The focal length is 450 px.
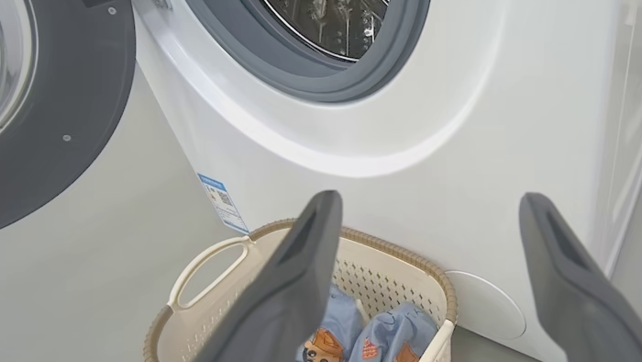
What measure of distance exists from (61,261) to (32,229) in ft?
0.527

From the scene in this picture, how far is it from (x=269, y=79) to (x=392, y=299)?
0.965ft

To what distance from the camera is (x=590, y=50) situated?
24.6 centimetres

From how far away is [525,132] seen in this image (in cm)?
31.1

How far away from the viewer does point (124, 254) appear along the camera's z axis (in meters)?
0.881

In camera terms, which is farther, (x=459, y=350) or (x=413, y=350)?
(x=459, y=350)

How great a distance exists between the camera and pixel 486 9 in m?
0.296

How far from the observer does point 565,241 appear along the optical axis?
8.2 centimetres

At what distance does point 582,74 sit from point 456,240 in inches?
8.63

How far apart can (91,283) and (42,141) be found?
14.21 inches

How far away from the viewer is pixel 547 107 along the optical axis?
0.287 metres

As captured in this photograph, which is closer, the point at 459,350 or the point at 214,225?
the point at 459,350

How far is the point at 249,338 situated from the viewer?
0.076m

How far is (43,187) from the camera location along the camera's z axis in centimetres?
58.9

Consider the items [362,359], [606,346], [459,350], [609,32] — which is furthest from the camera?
[459,350]

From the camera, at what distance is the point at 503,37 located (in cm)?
28.2

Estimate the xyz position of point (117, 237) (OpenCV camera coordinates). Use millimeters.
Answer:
(-370, 104, 935)

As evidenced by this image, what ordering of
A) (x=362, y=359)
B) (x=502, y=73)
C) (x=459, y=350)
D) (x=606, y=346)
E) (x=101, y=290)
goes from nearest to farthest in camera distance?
(x=606, y=346) < (x=502, y=73) < (x=362, y=359) < (x=459, y=350) < (x=101, y=290)

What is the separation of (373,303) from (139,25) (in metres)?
0.449

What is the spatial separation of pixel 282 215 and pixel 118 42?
0.284 meters

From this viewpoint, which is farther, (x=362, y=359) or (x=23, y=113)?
(x=23, y=113)

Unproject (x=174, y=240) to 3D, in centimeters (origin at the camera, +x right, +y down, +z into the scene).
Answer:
(-25.4, 10.4, 87.6)

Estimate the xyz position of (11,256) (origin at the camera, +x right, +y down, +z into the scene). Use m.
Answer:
(-0.571, 0.141, 0.970)
